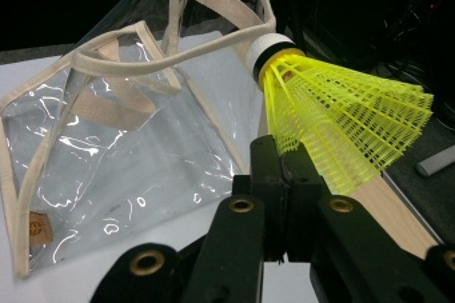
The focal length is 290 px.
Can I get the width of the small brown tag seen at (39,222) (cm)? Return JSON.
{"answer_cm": 1.8}
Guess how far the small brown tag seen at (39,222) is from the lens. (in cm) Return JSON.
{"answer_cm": 26.3}
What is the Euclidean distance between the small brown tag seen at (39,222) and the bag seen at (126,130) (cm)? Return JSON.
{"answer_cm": 11.3}
